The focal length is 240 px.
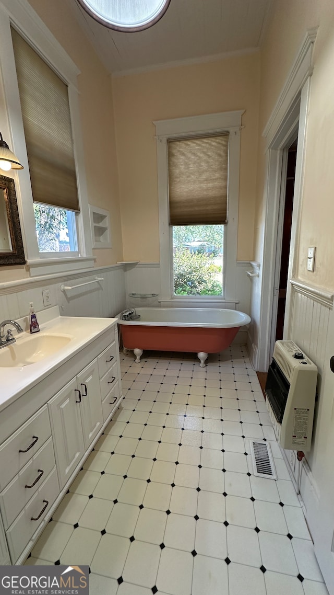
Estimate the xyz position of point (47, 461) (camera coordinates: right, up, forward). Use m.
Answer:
(-0.57, -0.79, 1.15)

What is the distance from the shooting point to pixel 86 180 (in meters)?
2.46

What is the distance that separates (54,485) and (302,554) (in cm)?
123

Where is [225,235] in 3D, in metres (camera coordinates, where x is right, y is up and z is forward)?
(0.76, 0.81, 3.17)

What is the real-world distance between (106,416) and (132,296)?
6.32 ft

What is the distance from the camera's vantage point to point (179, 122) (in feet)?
9.64

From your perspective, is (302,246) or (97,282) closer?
(302,246)

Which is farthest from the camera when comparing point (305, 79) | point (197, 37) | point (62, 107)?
point (197, 37)

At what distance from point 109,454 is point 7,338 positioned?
40.5 inches

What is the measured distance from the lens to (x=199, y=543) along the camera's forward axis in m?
1.16

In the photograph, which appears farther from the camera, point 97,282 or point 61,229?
point 97,282

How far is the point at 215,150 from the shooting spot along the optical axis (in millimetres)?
2961

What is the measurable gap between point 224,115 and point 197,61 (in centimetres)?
67

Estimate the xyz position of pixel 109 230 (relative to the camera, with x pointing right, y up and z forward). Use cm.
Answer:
(-71, 83, 301)

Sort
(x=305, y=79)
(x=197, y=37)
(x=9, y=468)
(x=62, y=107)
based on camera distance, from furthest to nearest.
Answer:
(x=197, y=37)
(x=62, y=107)
(x=305, y=79)
(x=9, y=468)

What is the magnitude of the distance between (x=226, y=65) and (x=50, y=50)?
1.96 m

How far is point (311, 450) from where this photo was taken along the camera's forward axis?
1209mm

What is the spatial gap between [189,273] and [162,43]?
250 cm

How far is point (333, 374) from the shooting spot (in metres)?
0.98

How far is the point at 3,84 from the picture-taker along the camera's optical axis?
4.78 ft

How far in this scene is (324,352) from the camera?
42.5 inches

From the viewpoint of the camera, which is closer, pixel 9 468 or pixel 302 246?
pixel 9 468

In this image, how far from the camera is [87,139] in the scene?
2459 millimetres
